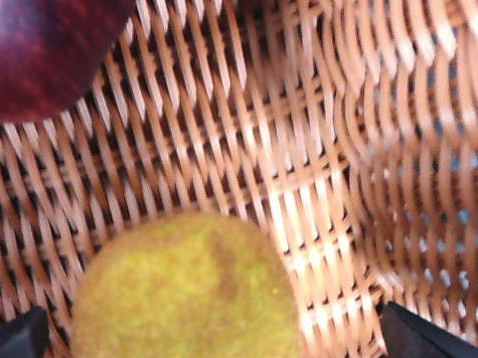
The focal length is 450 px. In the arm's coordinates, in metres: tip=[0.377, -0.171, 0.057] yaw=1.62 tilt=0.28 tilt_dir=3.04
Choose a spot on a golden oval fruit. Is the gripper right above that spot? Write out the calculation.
Golden oval fruit: pixel (188, 335)
Spot straight below the gripper: (220, 316)
Error right in the image: about -0.008 m
Error up in the image: about 0.004 m
Image right, in the arm's axes = (cos(yaw), sin(yaw)) = (cos(1.62), sin(1.62)) = (-0.049, 0.999)
Image up, in the arm's axes = (-sin(yaw), cos(yaw)) = (-0.999, -0.049)
Move = error right * image right + error up * image up = -0.008 * (-0.049, 0.999) + 0.004 * (-0.999, -0.049) = (-0.004, -0.008) m
Target = tip + move = (0.377, -0.171) + (-0.004, -0.008) = (0.373, -0.179) m
Distance to move = sqrt((-0.004)^2 + (-0.008)^2) = 0.009 m
Lined up (within 0.02 m)? 0.009 < 0.02, so yes
